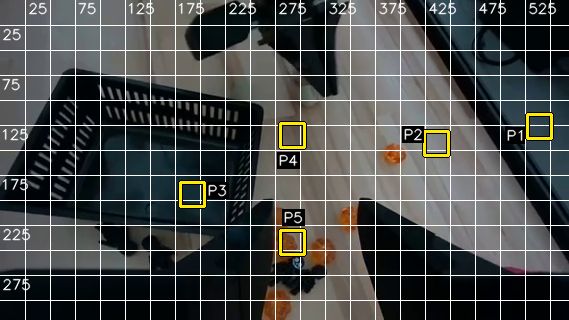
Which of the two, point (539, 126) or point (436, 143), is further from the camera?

The farther one is point (539, 126).

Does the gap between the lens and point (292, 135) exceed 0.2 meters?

Yep.

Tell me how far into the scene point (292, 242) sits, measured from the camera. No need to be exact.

0.25 meters, roughly.

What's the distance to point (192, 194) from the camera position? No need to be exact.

That's 0.25 meters.

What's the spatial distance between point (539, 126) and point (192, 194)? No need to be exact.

I'd say 2.15 meters.

